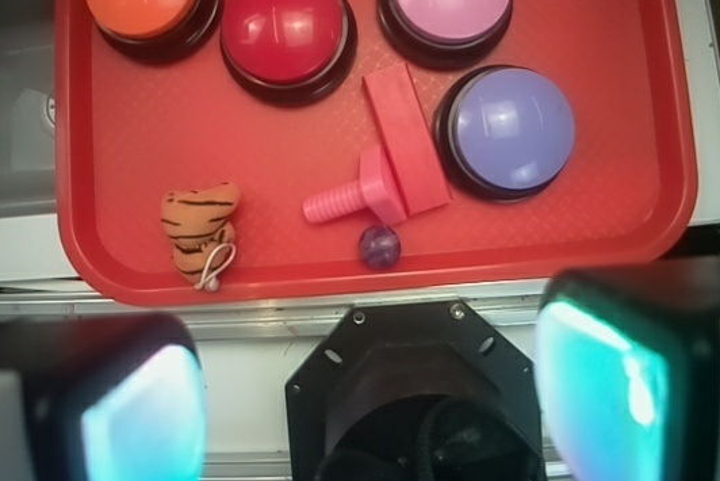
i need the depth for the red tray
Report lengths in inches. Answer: 11.6
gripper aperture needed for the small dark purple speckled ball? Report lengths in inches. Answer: 0.9
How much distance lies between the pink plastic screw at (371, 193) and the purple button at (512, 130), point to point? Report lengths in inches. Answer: 3.5
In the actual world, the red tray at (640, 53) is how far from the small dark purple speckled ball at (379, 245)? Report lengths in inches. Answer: 8.7
